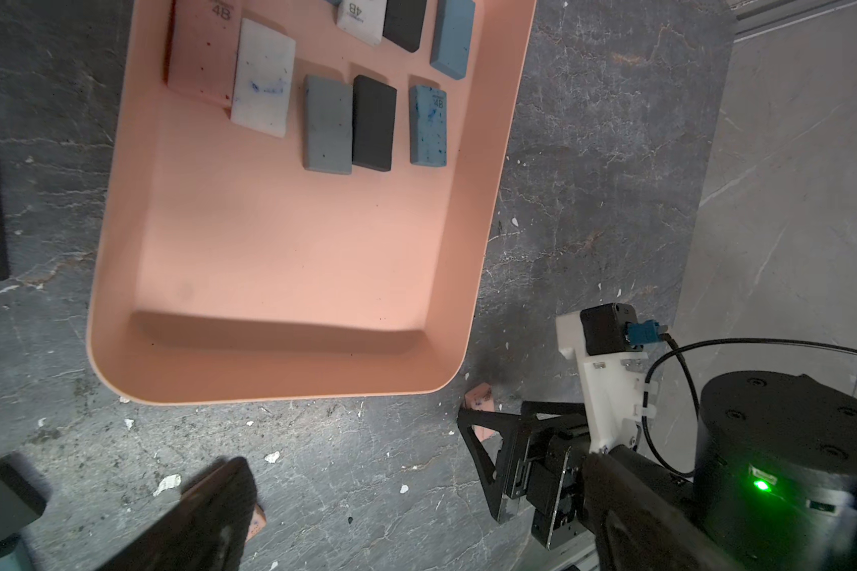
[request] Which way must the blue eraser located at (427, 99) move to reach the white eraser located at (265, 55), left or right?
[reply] left
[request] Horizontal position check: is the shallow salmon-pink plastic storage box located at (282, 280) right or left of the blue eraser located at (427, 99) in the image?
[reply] left
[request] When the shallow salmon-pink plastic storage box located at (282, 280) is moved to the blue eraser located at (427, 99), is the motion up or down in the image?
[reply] up
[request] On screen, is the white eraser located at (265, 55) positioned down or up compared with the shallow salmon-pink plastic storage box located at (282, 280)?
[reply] up
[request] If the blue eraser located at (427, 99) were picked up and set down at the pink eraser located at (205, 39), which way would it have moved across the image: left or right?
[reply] left
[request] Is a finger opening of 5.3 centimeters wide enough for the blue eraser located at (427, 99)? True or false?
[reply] true
